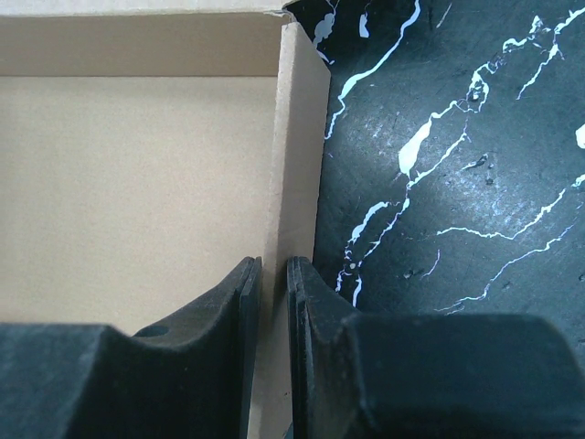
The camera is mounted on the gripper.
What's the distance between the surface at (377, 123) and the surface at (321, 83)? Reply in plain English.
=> Somewhere around 3.4 centimetres.
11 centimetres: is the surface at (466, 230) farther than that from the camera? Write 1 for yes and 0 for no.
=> 1
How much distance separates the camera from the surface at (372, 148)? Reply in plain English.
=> Close to 17.7 centimetres.
